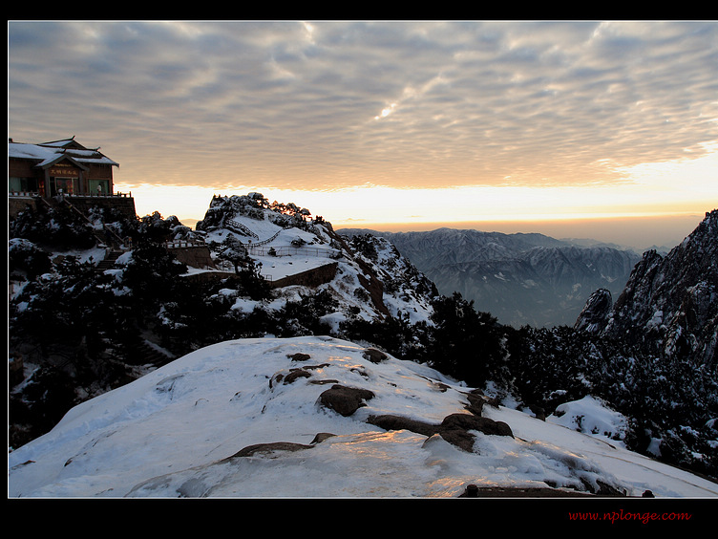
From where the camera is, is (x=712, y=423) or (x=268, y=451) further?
(x=712, y=423)

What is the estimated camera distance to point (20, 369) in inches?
724

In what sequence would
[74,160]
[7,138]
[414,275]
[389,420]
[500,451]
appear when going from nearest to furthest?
[7,138], [500,451], [389,420], [74,160], [414,275]

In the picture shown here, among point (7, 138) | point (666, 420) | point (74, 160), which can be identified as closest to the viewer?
point (7, 138)

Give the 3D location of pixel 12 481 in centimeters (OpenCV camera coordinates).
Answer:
(-733, 449, 803)

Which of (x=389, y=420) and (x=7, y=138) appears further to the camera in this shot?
(x=389, y=420)

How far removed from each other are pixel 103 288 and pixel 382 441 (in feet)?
69.3

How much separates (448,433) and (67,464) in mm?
7790

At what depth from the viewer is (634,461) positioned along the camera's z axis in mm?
8987

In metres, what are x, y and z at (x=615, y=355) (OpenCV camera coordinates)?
(17.79, 6.01, 25.52)

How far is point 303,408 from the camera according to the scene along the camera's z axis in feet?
27.2

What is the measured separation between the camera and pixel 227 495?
4615 mm

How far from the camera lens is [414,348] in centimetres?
2129

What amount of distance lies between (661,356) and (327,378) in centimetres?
3754

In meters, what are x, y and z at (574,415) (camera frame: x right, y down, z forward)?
(8.16, 5.52, 13.96)

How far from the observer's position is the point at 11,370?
1823cm

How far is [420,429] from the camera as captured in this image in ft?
23.0

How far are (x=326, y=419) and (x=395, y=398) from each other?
2233mm

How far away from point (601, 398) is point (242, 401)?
1454cm

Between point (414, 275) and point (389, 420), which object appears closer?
point (389, 420)

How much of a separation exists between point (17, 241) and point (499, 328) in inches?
1236

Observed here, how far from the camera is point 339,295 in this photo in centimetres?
3754

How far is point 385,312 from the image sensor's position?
133 ft
